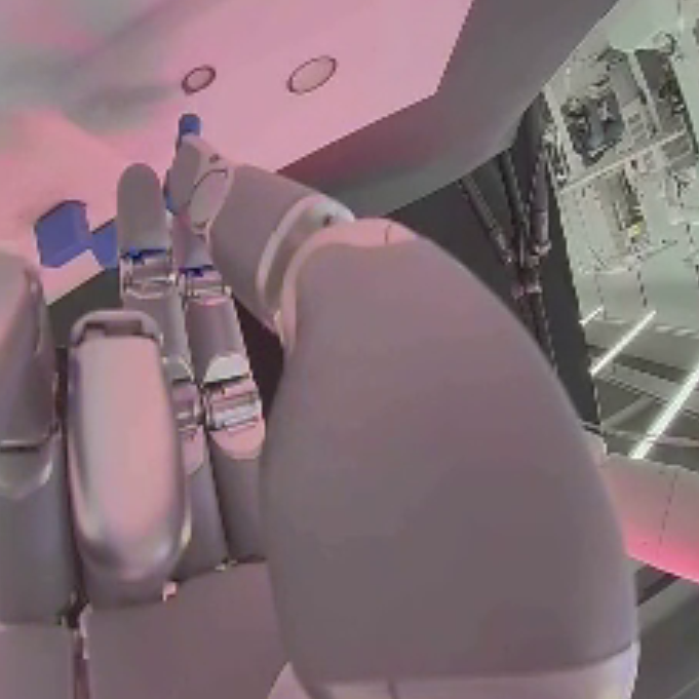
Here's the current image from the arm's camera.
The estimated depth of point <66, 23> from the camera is 7.3 centimeters.
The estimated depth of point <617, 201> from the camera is 287.6 centimeters.
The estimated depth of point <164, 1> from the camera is 8.4 centimeters.
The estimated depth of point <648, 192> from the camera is 283.4 centimeters.
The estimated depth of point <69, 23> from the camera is 7.3 centimeters.
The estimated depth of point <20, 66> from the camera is 7.4 centimeters.
